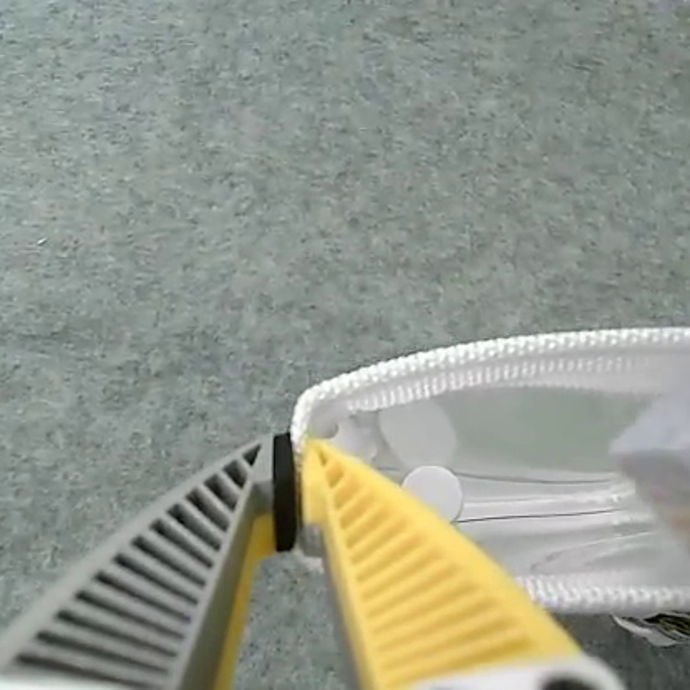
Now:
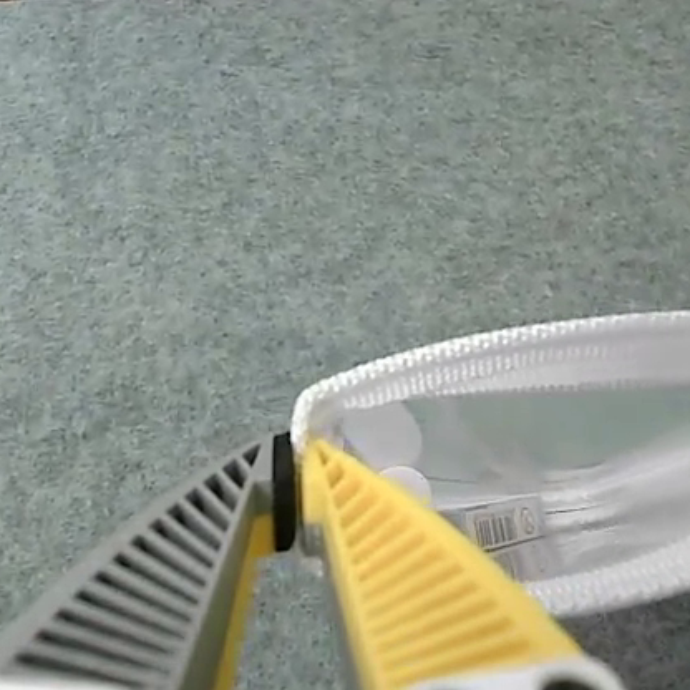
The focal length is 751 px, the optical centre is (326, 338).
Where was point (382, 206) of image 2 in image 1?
[496, 213]
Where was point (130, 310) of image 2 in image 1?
[225, 260]
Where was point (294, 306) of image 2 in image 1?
[387, 294]
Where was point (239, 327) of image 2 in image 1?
[328, 303]
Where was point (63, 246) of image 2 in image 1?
[174, 178]
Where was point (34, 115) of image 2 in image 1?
[170, 37]
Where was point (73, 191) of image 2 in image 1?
[194, 125]
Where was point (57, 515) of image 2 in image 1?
[116, 444]
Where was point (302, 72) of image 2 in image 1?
[446, 54]
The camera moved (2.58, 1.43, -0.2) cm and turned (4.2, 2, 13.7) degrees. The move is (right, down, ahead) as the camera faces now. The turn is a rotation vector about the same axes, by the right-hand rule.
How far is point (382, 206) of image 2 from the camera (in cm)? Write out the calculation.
Same point in image 1: (496, 213)
Lens distortion: small
With the camera's turn undone = (496, 213) rotated by (-4.2, -2, -13.7) degrees = (440, 236)
Shift in x = 440 - 382 = 58 px
Pixels from centre = 440 - 326 = 114 px
Depth = (focal length * move right - pixels from centre * move ahead) / shift = (751 * 2.58 - 114 * (-0.2)) / 58 = (1937.58 - (-22.8)) / 58 = 1960.38 / 58 = 33.8 cm
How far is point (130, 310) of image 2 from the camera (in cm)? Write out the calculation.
Same point in image 1: (225, 260)
Lens distortion: small
With the camera's turn undone = (225, 260) rotated by (-4.2, -2, -13.7) degrees = (190, 344)
Shift in x = 190 - 130 = 60 px
Pixels from centre = 190 - 326 = -136 px
Depth = (focal length * move right - pixels from centre * move ahead) / shift = (751 * 2.58 - (-136) * (-0.2)) / 60 = (1937.58 - 27.2) / 60 = 1910.38 / 60 = 31.8 cm
